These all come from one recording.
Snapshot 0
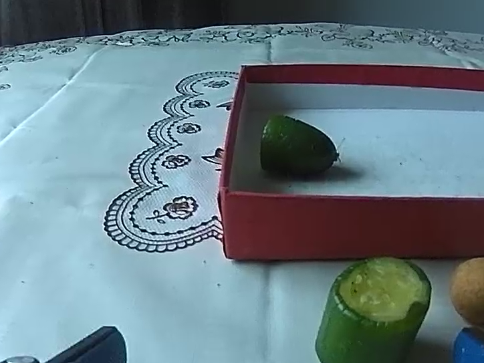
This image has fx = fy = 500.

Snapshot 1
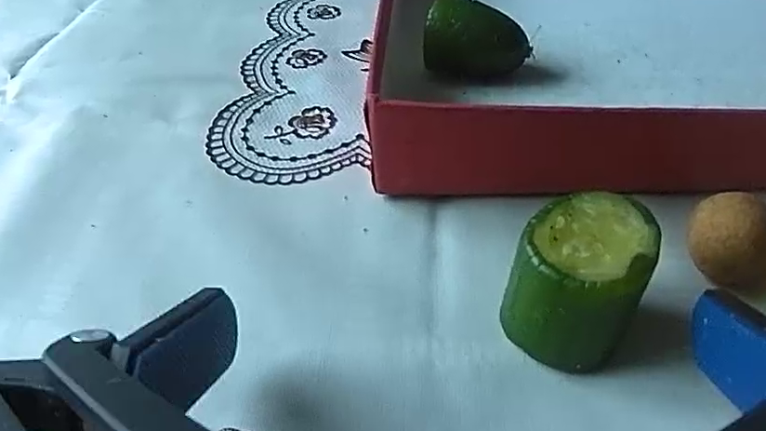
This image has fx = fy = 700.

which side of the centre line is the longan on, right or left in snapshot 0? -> Right.
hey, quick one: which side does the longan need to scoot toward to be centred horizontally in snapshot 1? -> Left.
